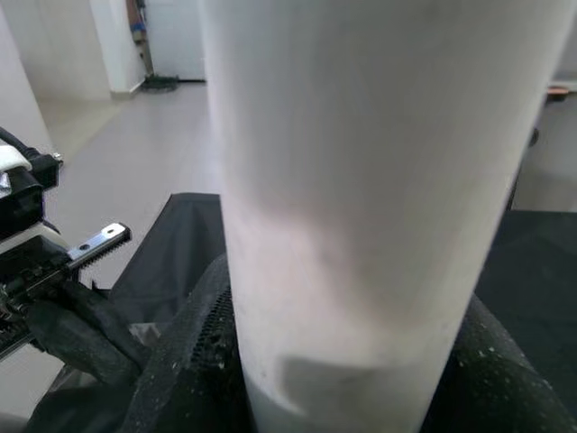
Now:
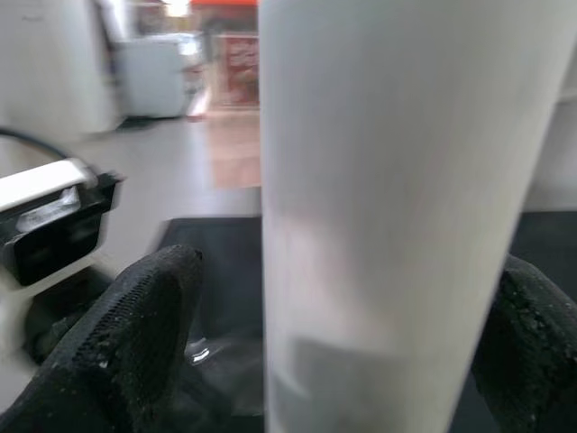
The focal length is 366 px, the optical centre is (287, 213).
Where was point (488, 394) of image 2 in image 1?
on the gripper
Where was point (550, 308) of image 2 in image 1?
on the gripper
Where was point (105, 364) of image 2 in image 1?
on the gripper
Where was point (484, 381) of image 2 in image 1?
on the gripper
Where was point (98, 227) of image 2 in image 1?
moved
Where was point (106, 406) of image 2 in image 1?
on the gripper
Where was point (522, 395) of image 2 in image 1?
on the gripper
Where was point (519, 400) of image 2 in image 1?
on the gripper
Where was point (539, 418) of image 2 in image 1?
on the gripper
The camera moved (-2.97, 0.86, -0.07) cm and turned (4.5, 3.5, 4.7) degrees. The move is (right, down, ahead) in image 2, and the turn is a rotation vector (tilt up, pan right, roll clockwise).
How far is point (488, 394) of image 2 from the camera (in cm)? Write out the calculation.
In image 1: it moves with the camera, so can't triangulate
Estimated depth ≈ 7.4 cm
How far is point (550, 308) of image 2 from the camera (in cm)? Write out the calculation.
In image 1: it moves with the camera, so can't triangulate
Estimated depth ≈ 6.4 cm
